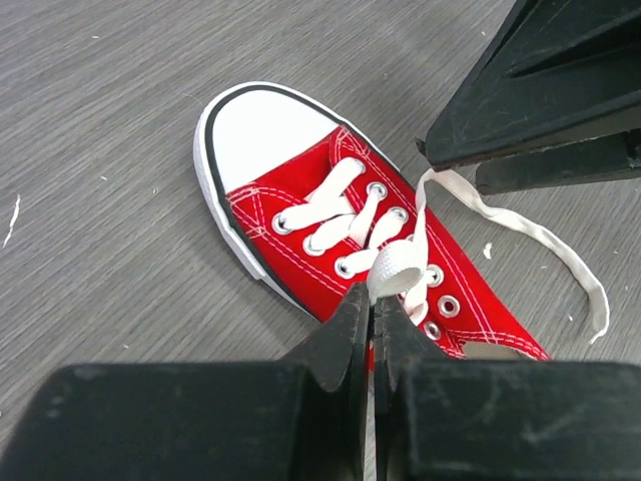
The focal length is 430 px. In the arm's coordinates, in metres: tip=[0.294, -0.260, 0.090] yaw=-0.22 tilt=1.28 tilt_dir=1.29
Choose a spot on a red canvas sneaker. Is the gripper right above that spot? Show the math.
Red canvas sneaker: at (329, 225)
Going straight down, the gripper lands at: (337, 335)
Gap right in the picture ≈ -0.012 m
Gap up in the picture ≈ 0.037 m
Picture right, in the arm's axes = (cos(yaw), sin(yaw)) = (cos(-0.22), sin(-0.22)) = (0.976, -0.218)
Picture up, in the arm's axes = (-sin(yaw), cos(yaw)) = (0.218, 0.976)
Move = gap right * picture right + gap up * picture up = -0.012 * (0.976, -0.218) + 0.037 * (0.218, 0.976) = (-0.004, 0.039) m
Target = tip + move = (0.294, -0.260) + (-0.004, 0.039) = (0.290, -0.221) m
Distance to move = sqrt((-0.004)^2 + 0.039^2) = 0.039 m
Lined up (within 0.02 m)? 0.039 >= 0.02, so no
